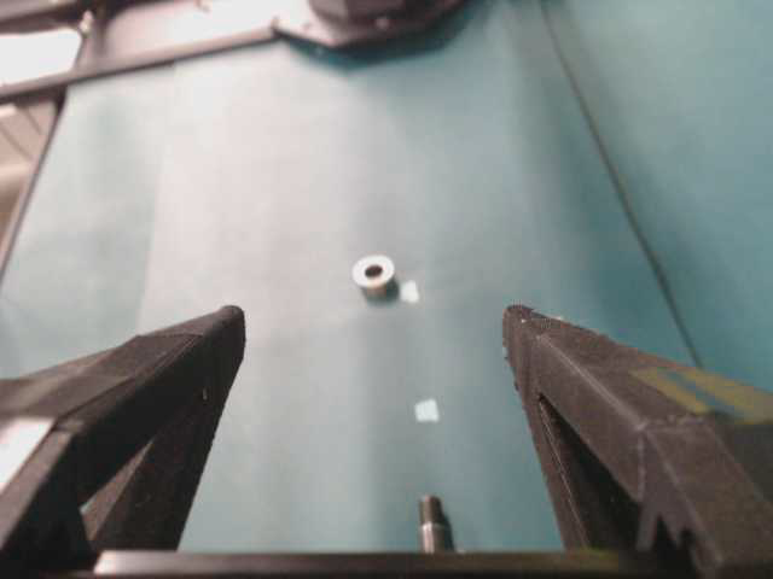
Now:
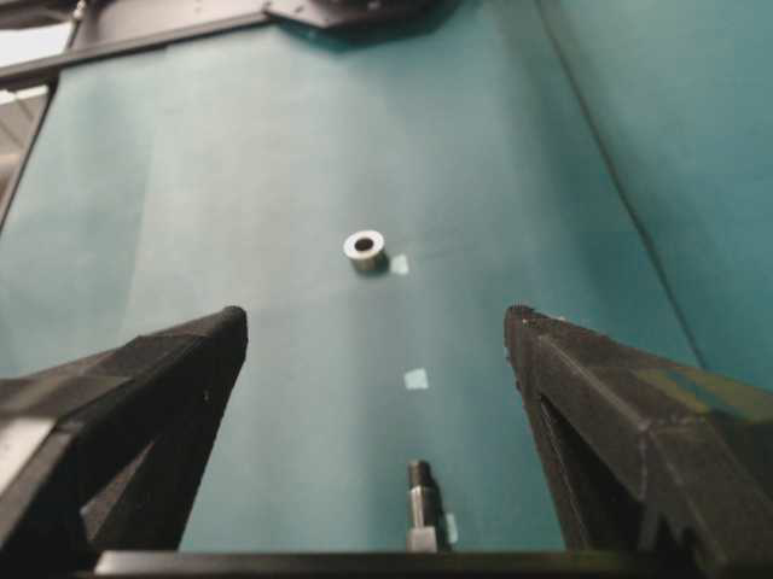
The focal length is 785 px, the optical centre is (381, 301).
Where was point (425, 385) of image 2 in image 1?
[436, 416]
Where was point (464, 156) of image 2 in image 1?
[473, 179]
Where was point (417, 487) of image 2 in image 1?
[428, 524]
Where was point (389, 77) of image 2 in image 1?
[398, 97]
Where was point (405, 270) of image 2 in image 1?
[415, 299]
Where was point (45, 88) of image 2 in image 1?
[52, 104]
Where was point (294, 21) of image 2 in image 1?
[301, 38]
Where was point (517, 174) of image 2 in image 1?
[527, 198]
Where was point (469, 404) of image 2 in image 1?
[479, 437]
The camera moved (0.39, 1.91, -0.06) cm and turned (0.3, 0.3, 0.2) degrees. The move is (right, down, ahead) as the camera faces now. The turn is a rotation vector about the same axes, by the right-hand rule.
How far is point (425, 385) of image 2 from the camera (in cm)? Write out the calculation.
In image 1: (436, 416)
Lens distortion: small
Without the rotation = (436, 416) rotated by (-0.3, -0.3, -0.2) degrees = (432, 420)
Shift in y = 420 - 385 = 35 px
Pixels from centre = 420 - 301 = 119 px
Depth = (focal length × move down - pixels from centre × move ahead) / shift = (785 × 1.91 - 119 × (-0.06)) / 35 = (1499.35 - (-7.14)) / 35 = 1506.49 / 35 = 43.0 cm
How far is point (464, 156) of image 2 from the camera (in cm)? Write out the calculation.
In image 1: (473, 179)
Lens distortion: small
Without the rotation = (473, 179) rotated by (-0.3, -0.3, -0.2) degrees = (468, 183)
Shift in y = 183 - 156 = 27 px
Pixels from centre = 183 - 301 = -118 px
Depth = (focal length × move down - pixels from centre × move ahead) / shift = (785 × 1.91 - (-118) × (-0.06)) / 27 = (1499.35 - 7.08) / 27 = 1492.27 / 27 = 55.3 cm
